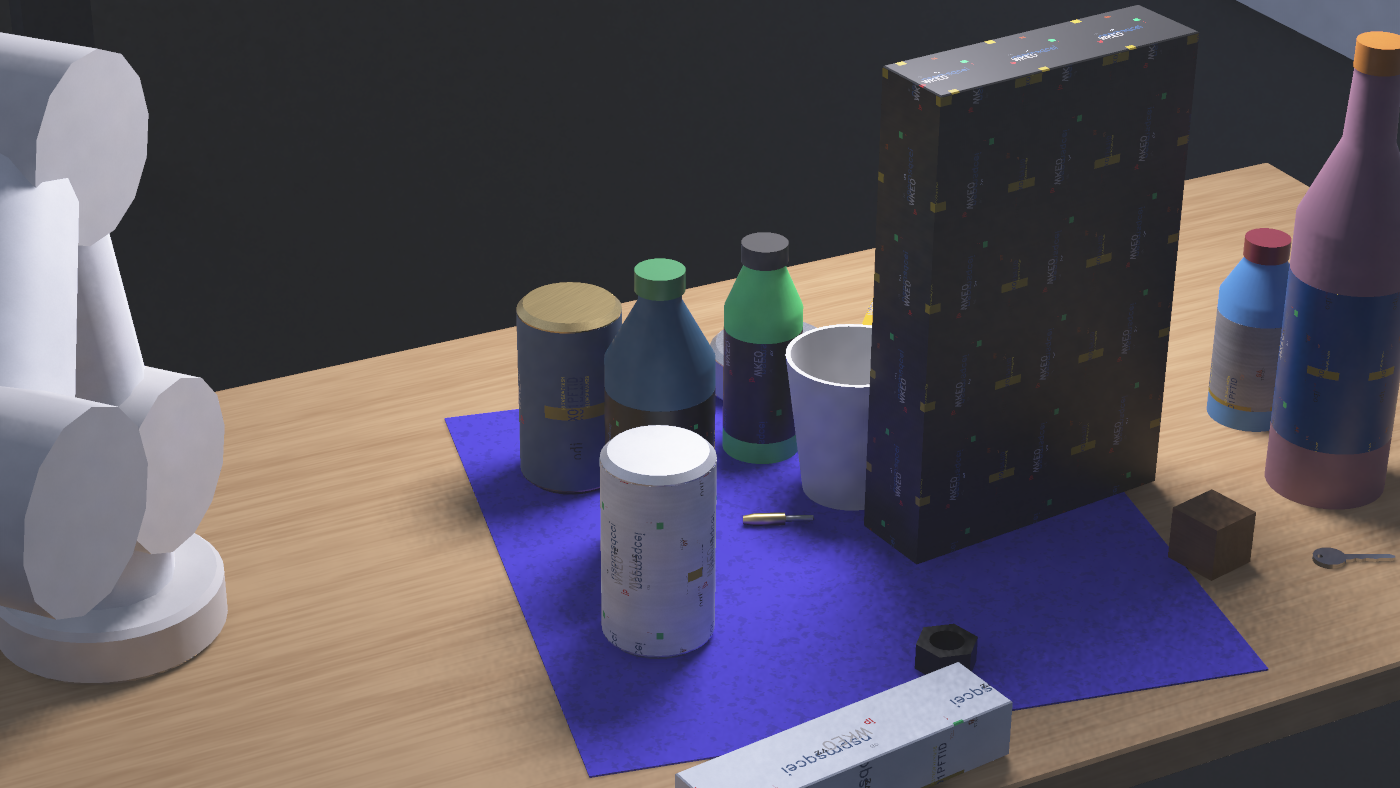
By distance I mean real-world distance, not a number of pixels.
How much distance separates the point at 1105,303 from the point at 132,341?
0.583 meters

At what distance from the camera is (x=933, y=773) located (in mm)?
1466

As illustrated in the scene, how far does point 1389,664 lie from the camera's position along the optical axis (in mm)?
1580

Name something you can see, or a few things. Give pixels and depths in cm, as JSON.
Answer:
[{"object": "cube", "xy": [1211, 534], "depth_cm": 164.4}, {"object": "key", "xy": [1340, 558], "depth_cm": 167.6}]

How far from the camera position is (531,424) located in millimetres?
1724

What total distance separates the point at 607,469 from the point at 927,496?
22.3 centimetres

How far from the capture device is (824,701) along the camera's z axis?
1.541 metres

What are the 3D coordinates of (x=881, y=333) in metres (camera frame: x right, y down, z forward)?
(0.108, -0.036, 1.636)

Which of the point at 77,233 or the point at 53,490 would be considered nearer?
the point at 53,490

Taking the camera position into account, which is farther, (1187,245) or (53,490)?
(1187,245)

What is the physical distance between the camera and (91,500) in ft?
4.176

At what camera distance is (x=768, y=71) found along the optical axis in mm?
4791

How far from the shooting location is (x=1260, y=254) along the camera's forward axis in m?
1.777

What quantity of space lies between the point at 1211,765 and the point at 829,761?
165.0 cm

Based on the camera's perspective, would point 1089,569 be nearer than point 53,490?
No

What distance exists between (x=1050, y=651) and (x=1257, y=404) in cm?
31.4

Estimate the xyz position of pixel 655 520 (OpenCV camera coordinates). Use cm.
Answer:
(-2.5, 7.1, 152.8)

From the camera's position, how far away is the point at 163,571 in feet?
5.165
